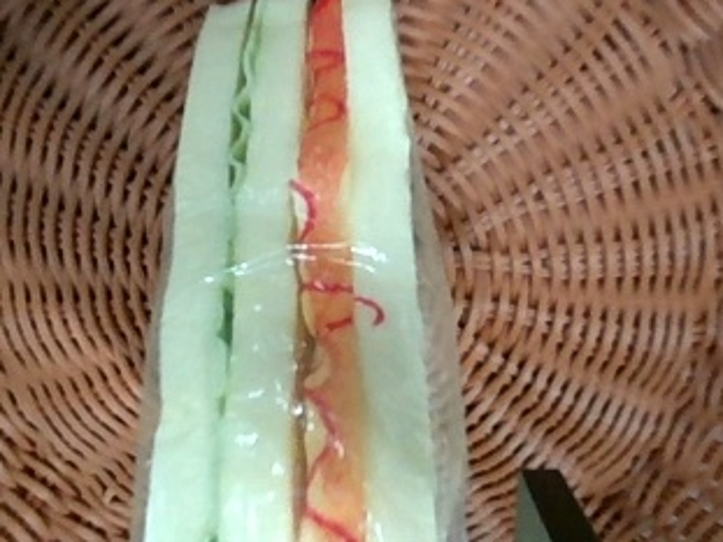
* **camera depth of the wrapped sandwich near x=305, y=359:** 170 millimetres
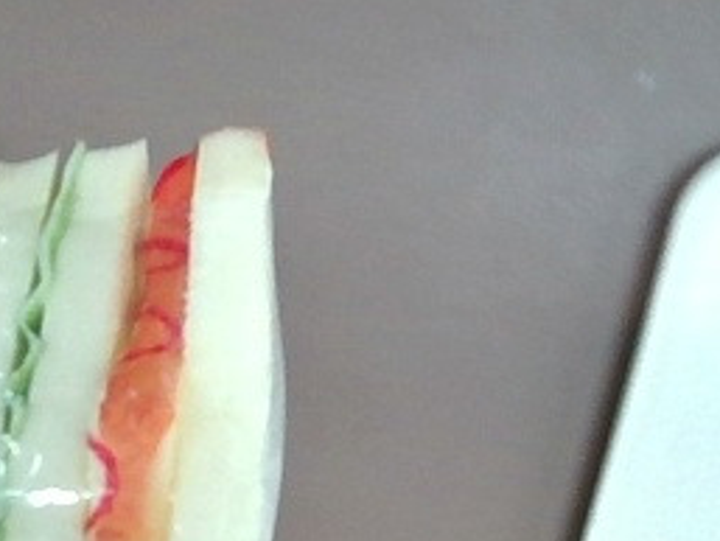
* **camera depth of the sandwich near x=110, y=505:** 124 millimetres
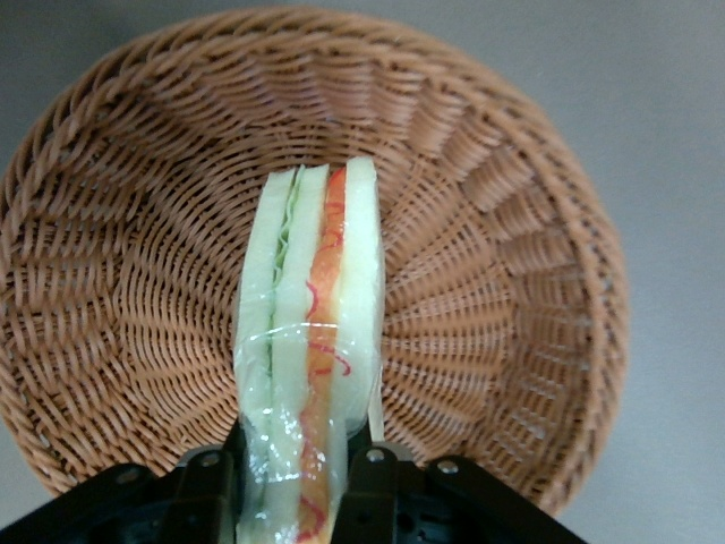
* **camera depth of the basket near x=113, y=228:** 225 millimetres
